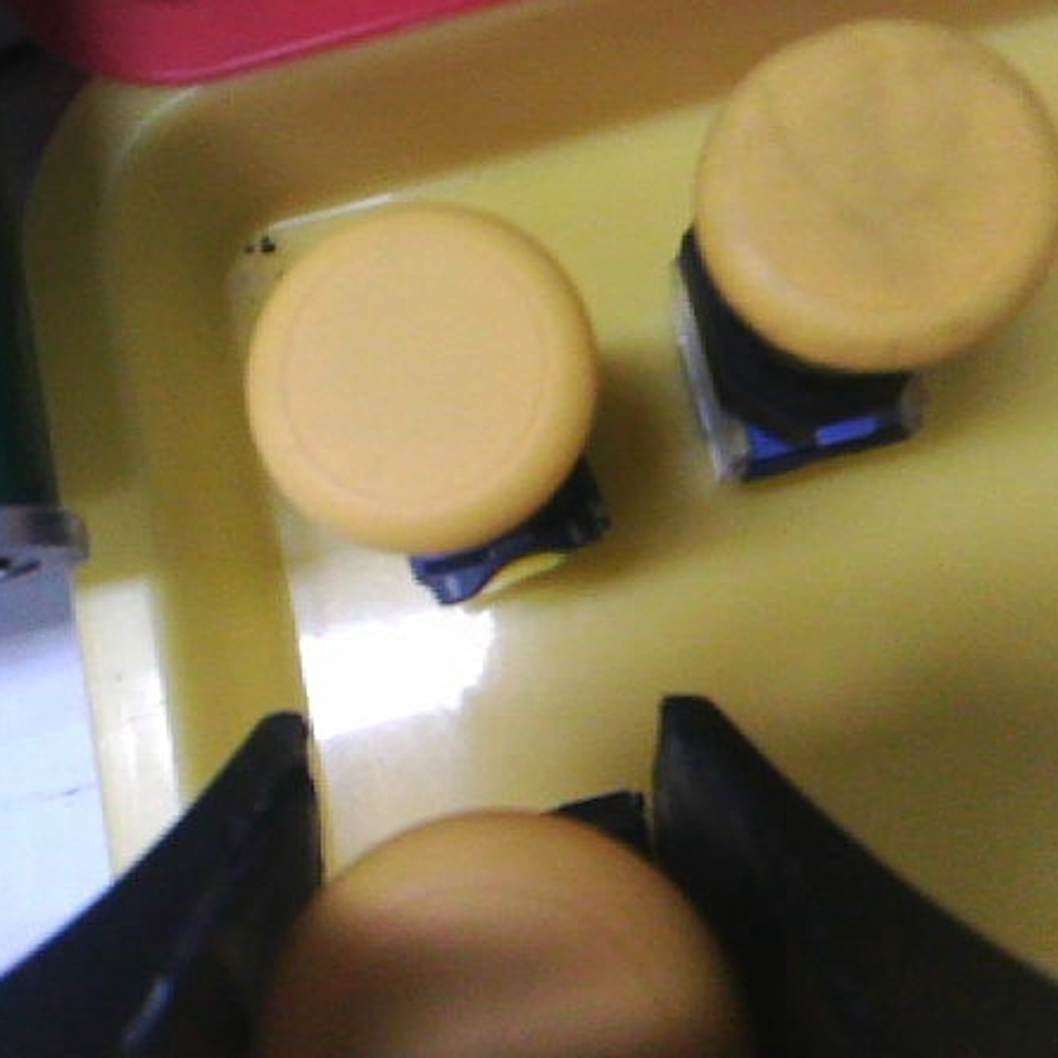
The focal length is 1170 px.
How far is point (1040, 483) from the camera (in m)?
0.193
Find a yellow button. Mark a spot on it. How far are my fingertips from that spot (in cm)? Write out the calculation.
Where the fingertips would meet: at (505, 800), depth ≈ 11.7 cm
Yellow button: at (880, 167), depth ≈ 12.7 cm
Ahead = object depth - fingertip depth = 12.7 - 11.7 = 1.0 cm
Right of the fingertips ≈ 4.1 cm
Down from the fingertips ≈ -6.5 cm
Straight-line distance = √(ahead² + right² + down²) = √(1.0² + 4.1² + (-6.5)²) = 7.7 cm
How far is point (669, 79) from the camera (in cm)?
20.1
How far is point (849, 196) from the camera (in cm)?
12.7
